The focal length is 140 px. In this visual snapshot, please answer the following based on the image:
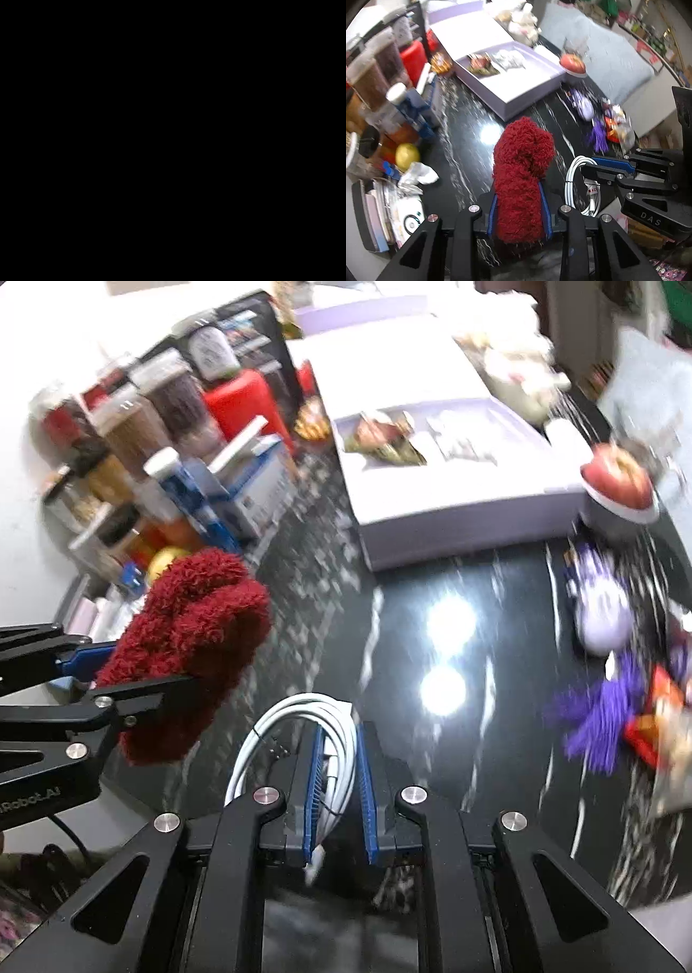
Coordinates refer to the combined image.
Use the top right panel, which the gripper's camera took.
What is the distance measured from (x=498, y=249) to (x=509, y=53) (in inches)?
19.06

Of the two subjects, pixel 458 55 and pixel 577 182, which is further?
pixel 458 55

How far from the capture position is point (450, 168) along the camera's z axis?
9.45 inches

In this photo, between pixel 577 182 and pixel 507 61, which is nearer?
pixel 577 182

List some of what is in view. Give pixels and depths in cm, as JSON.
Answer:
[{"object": "purple tassel", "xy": [599, 138], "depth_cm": 31.5}, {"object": "red apple", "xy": [573, 63], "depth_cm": 33.0}, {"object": "red fluffy cloth", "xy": [522, 172], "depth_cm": 9.6}, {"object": "pale purple toy", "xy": [583, 104], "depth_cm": 31.4}, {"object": "open purple box", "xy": [510, 77], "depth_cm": 36.9}, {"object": "yellow lemon", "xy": [407, 155], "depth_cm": 19.2}]

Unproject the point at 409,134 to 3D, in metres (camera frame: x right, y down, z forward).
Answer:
(-0.211, -0.015, 0.208)

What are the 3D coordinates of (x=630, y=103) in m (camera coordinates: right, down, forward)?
(0.478, -0.165, 0.439)

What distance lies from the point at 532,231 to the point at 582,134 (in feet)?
0.95

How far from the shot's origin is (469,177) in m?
0.24

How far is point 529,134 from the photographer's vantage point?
0.11 metres

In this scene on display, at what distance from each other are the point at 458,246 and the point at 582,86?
0.49 metres

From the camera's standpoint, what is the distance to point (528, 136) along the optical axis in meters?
0.10

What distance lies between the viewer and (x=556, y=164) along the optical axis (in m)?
0.27

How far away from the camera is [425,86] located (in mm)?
227

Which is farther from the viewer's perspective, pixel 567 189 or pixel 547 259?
pixel 547 259

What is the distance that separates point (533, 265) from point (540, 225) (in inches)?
7.54

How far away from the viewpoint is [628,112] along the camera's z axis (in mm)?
462

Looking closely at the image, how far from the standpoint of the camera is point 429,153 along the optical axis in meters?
0.25
